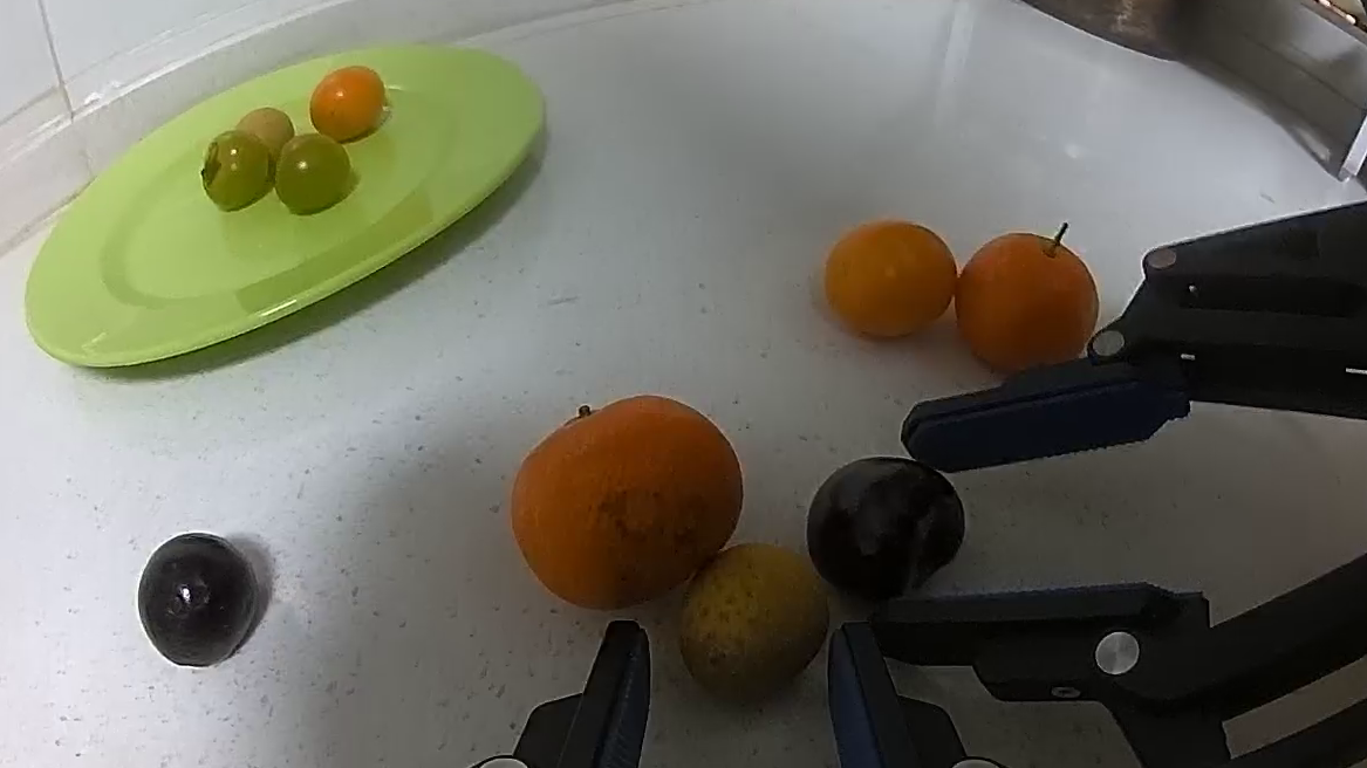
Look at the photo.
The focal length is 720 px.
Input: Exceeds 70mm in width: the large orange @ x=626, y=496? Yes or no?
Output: no
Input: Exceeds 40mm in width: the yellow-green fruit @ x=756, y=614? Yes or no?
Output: no
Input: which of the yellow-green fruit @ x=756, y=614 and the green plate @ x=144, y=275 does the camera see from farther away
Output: The green plate is more distant.
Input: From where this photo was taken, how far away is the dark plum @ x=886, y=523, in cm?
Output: Around 12.8cm.
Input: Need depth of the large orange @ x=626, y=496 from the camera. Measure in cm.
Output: Approximately 11.4cm.
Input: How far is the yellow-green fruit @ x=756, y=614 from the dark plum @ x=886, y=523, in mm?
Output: Around 30mm.
